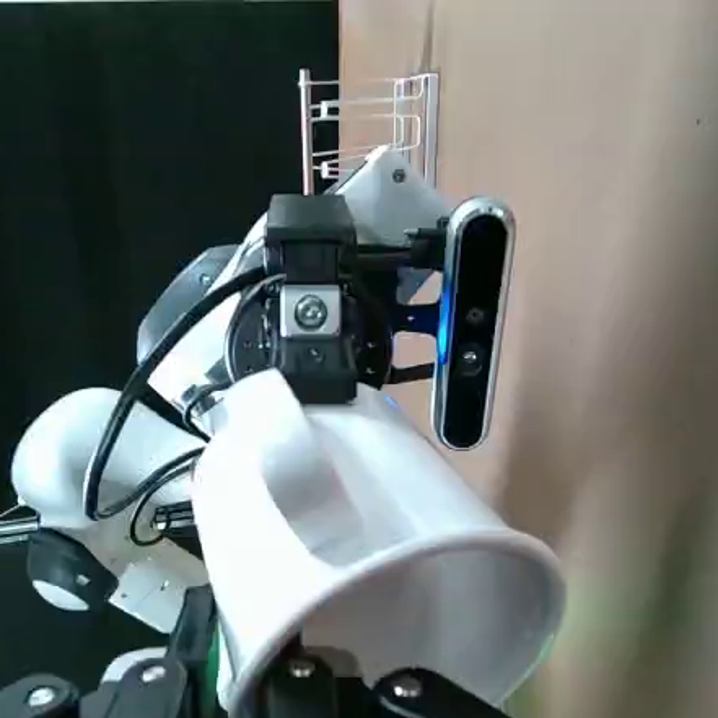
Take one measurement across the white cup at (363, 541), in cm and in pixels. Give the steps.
True size ≈ 8.4 cm
Endpoints: (211, 581), (491, 509)
Apparent size = √((491 - 211)² + (581 - 509)²) = 289 px
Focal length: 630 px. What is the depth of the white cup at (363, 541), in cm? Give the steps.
Distance = focal length · true size / apparent size = 630 · 8.4 / 289 = 18.3 cm
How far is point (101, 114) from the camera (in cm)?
126.3
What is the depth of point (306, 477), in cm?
18.6
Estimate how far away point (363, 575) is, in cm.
15.7
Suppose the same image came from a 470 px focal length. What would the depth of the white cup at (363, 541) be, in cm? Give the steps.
Distance = focal length · true size / apparent size = 470 · 8.4 / 289 = 13.7 cm
